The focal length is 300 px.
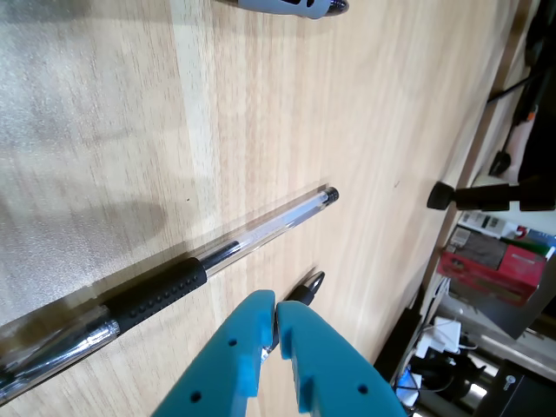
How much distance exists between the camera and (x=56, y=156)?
9.0 centimetres

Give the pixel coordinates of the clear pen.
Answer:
(261,230)

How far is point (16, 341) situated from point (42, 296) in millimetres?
17

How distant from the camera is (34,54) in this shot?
7.8 centimetres

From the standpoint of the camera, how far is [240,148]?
141mm

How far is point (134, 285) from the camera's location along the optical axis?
0.409 feet

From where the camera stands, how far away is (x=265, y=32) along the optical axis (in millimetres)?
128

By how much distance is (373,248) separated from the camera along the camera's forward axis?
0.340m

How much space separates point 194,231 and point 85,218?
47mm

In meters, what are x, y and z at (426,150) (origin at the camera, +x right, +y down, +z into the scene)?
(0.200, -0.089, 0.350)

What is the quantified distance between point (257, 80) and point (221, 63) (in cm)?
2.1

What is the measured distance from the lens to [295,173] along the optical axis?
0.590 ft

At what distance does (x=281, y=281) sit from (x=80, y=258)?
0.140 meters

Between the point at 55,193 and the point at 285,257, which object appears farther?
the point at 285,257

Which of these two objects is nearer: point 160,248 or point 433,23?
point 160,248

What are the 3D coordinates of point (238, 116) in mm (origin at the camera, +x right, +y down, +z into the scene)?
(-7, -49, 133)

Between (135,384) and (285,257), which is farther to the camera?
(285,257)

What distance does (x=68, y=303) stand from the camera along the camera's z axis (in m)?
0.108
